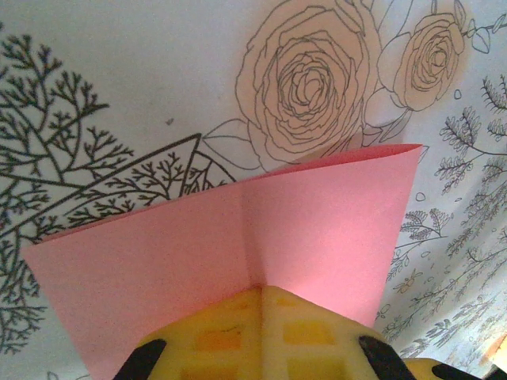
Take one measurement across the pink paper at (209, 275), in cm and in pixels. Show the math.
Physical size: about 10.6 cm
Edges: (57, 314), (399, 228)
Apparent size = sqrt((399 - 57)^2 + (314 - 228)^2) = 353 px
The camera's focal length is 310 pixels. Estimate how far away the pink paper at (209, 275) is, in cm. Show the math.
Distance = focal length * physical size / apparent size = 310 * 10.6 / 353 = 9.3 cm
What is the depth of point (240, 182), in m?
0.072
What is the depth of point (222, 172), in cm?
6.9
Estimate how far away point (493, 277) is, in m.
0.201
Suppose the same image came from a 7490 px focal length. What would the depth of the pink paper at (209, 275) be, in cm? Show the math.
Distance = focal length * physical size / apparent size = 7490 * 10.6 / 353 = 224.9 cm
